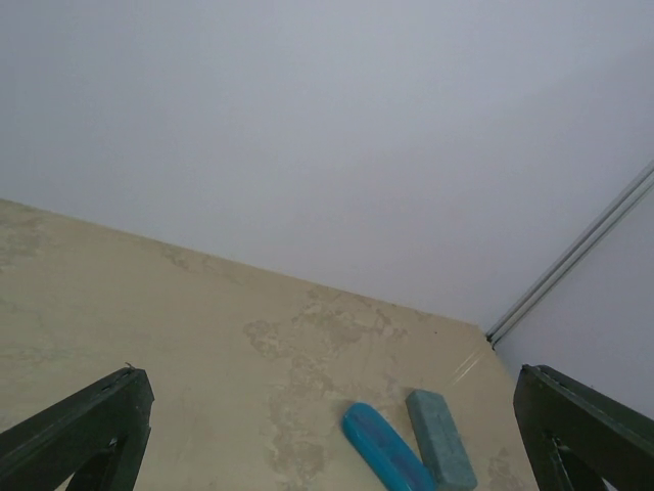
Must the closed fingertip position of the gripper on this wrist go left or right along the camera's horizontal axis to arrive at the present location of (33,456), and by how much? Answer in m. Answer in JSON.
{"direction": "left", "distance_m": 0.046}

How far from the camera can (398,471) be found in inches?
21.53

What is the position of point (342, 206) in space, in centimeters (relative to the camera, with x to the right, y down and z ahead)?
(2.7, -7.8, 76.6)

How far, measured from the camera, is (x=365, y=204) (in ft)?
2.536

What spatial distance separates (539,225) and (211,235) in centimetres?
70.4

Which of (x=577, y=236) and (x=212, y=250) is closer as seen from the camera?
(x=212, y=250)

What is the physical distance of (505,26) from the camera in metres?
0.614

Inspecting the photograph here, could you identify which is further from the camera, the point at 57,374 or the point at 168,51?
the point at 168,51

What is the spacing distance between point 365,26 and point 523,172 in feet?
1.414

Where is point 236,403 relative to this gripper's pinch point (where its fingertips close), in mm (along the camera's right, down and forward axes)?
(-129, 183, 456)

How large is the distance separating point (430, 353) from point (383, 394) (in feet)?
0.681

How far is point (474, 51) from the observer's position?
0.631m

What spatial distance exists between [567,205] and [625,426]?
0.938 m

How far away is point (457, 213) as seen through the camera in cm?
82.4

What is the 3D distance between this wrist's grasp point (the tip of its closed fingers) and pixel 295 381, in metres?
0.567

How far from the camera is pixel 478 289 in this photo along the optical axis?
3.226 feet

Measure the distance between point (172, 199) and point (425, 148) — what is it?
1.509 feet

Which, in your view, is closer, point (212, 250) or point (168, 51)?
point (168, 51)

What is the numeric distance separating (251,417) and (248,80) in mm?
489

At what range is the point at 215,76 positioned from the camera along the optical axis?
0.588 meters

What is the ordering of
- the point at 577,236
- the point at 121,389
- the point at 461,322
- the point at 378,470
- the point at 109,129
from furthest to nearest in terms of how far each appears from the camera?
the point at 461,322
the point at 577,236
the point at 109,129
the point at 378,470
the point at 121,389

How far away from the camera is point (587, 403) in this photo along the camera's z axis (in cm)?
7.1

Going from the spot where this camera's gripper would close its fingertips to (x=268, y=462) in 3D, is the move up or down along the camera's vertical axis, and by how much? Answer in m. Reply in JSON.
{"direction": "down", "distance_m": 0.241}

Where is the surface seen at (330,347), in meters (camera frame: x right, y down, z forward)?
(0.004, 0.184, 0.732)

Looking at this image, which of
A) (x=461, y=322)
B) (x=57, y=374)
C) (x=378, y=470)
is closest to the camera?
(x=57, y=374)

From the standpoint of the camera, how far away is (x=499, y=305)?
103.3 cm

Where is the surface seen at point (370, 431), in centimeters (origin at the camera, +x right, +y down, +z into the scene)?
(6.1, 26.9, 58.0)
